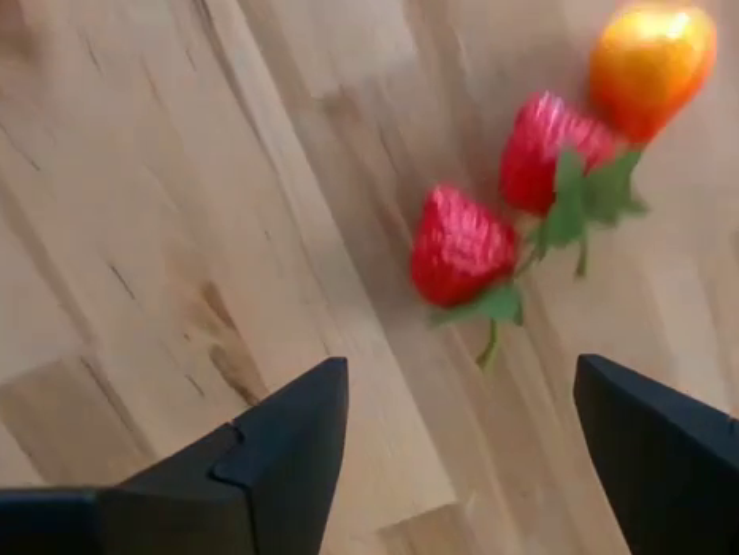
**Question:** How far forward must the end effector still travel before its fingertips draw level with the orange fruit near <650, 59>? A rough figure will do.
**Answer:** 0.05 m

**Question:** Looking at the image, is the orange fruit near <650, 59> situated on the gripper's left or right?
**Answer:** Right

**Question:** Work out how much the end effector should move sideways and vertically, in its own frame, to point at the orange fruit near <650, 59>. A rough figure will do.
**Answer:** Right: 0.05 m; up: 0.06 m

